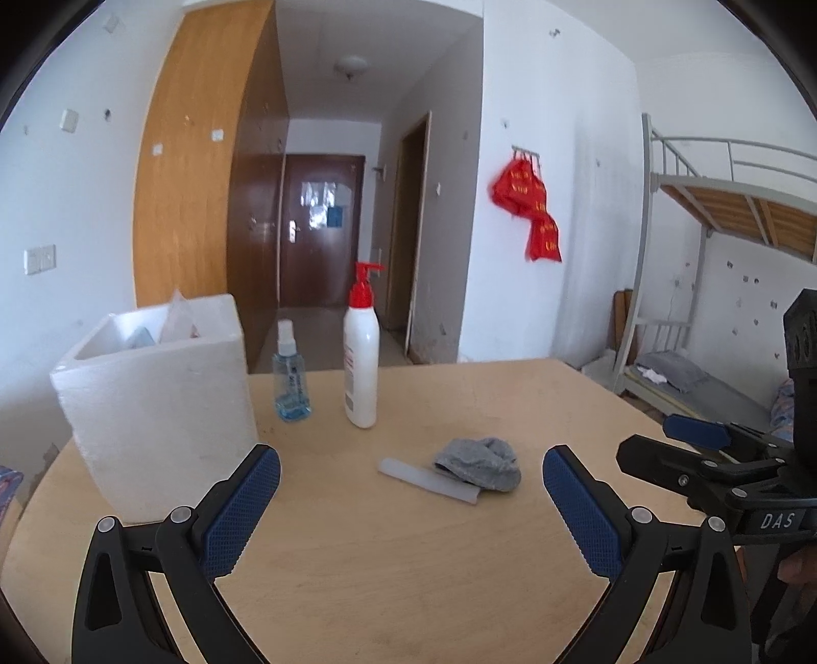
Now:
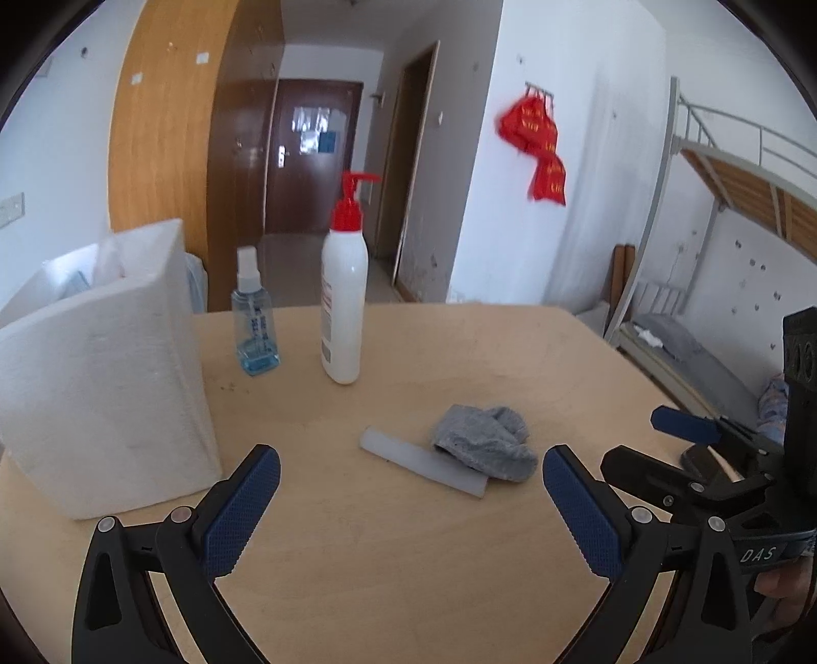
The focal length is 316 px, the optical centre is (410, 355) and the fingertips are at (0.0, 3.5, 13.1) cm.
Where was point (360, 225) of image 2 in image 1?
[371, 302]
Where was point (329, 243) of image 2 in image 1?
[348, 317]
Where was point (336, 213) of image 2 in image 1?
[352, 294]
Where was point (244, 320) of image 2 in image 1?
[282, 378]
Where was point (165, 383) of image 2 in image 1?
[240, 410]
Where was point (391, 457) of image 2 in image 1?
[403, 477]
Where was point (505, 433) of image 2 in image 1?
[494, 456]
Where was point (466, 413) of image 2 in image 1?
[462, 443]
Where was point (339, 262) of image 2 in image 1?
[357, 331]
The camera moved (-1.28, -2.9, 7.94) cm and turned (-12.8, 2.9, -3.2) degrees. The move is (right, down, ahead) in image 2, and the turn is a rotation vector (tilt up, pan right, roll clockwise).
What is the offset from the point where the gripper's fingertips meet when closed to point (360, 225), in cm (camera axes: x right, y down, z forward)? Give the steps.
Same point in image 1: (371, 302)
Lens distortion: small
Without the rotation = (371, 302) rotated by (12.8, -2.9, 3.2) degrees = (357, 222)
Shift in x = 357 - 360 = -3 px, too small to triangulate
Depth ~ 25.3 cm
Right of the camera ~ -4.3 cm
Down from the camera ~ -11.2 cm
From the fingertips = (right, down, depth) - fingertips = (-4.3, -11.2, 25.3) - (0.0, 3.5, 13.1) = (-4.3, -14.7, 12.2) cm
Between the fingers? no
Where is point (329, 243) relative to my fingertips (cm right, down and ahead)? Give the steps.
Same point in image 1: (348, 317)
Lens distortion: small
Without the rotation = (348, 317) rotated by (12.8, -2.9, 3.2) degrees = (332, 237)
Shift in y = 237 - 243 = -6 px, too small to triangulate
Depth ~ 24.6 cm
Right of the camera ~ -6.8 cm
Down from the camera ~ -9.4 cm
From the fingertips = (right, down, depth) - fingertips = (-6.8, -9.4, 24.6) - (0.0, 3.5, 13.1) = (-6.8, -12.9, 11.5) cm
Between the fingers? no
